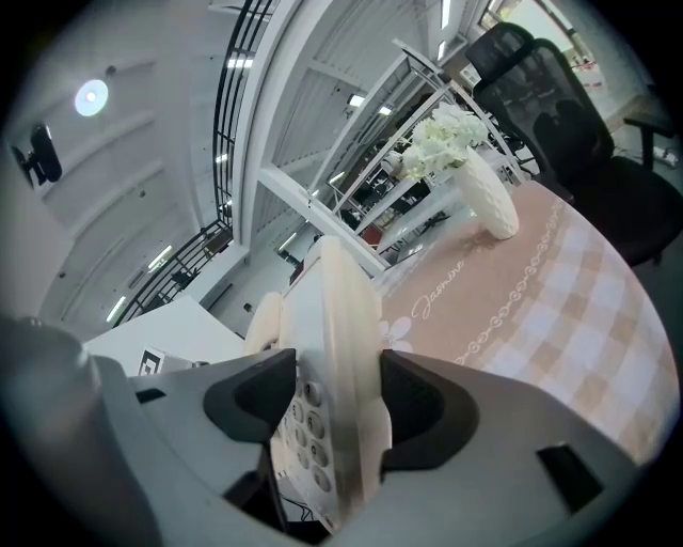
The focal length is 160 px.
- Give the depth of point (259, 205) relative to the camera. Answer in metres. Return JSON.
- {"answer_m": 2.70}
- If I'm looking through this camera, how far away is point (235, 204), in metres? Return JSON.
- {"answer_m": 2.52}
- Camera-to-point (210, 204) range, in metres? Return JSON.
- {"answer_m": 5.71}
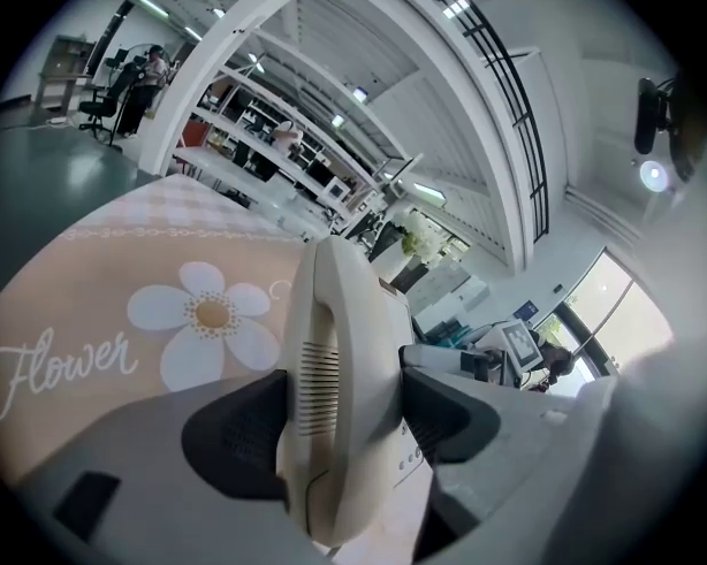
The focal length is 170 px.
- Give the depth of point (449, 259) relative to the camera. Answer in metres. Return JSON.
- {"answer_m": 3.55}
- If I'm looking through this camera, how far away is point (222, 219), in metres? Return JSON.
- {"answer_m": 0.29}
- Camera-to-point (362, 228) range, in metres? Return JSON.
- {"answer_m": 2.48}
